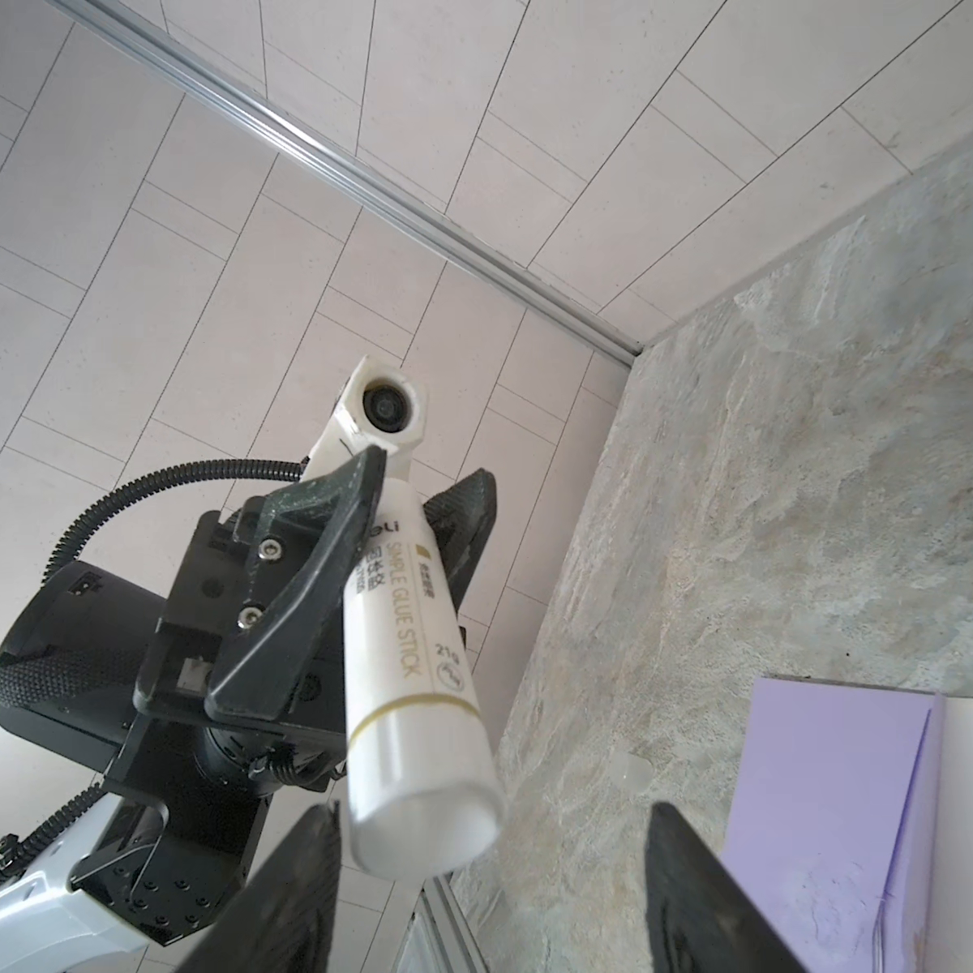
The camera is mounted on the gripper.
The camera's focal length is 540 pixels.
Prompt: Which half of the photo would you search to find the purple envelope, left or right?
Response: right

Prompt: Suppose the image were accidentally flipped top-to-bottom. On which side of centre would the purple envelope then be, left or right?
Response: right

